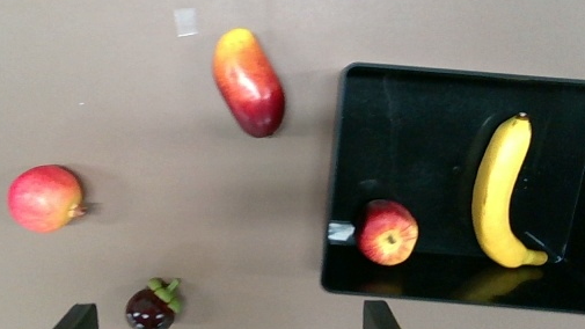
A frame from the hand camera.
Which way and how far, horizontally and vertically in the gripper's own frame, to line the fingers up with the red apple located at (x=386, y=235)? The gripper should go 14.7 cm right and 6.9 cm down.
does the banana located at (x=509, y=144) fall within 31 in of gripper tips yes
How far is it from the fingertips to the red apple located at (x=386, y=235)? The gap is 36.3 cm.
